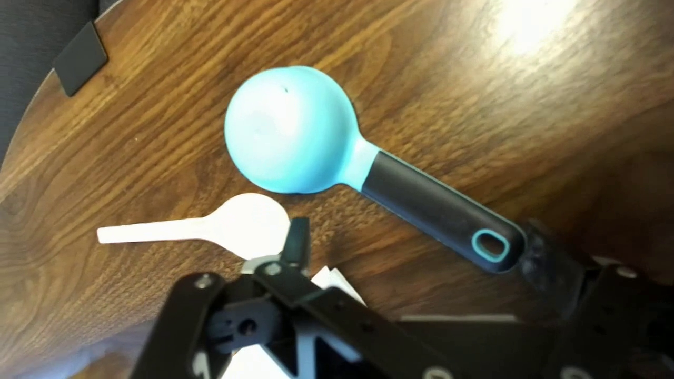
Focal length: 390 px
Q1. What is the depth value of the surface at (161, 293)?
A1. approx. 26.4 centimeters

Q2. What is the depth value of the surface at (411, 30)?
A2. approx. 16.4 centimeters

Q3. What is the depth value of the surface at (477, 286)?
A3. approx. 17.1 centimeters

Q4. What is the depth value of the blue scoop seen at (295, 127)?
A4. approx. 15.5 centimeters

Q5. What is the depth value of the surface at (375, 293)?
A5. approx. 19.4 centimeters

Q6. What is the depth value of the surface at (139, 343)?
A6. approx. 28.5 centimeters

